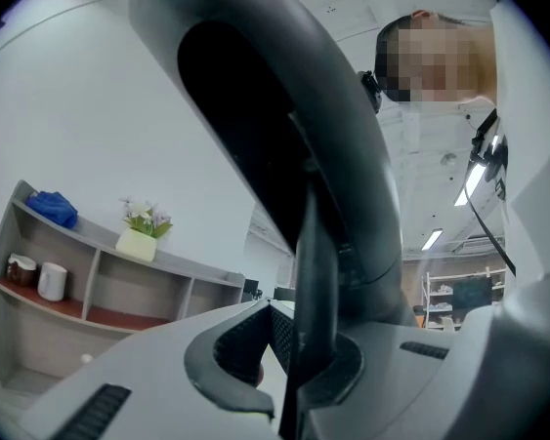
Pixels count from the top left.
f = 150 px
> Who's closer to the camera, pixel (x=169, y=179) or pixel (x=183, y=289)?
pixel (x=183, y=289)
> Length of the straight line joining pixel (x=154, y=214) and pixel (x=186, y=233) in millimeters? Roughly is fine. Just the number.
195
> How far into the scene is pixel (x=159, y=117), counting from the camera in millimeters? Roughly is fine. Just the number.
499
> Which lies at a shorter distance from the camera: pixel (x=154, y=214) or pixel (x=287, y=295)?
pixel (x=154, y=214)
